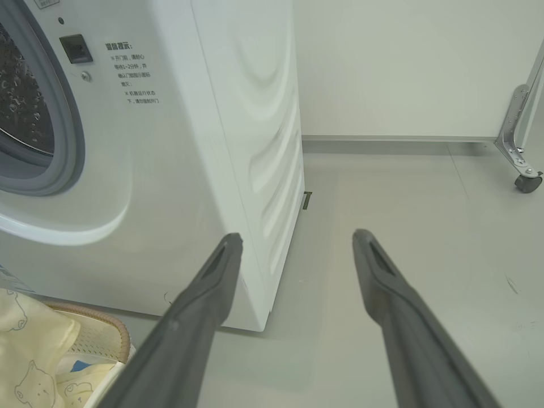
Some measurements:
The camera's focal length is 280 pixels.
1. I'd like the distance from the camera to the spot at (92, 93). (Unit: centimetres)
Close to 27.5 centimetres.
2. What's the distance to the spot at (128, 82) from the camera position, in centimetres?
23.7 centimetres from the camera.
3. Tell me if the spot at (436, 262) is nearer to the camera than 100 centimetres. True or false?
True
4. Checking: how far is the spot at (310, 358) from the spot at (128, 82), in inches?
It's about 18.3 inches.
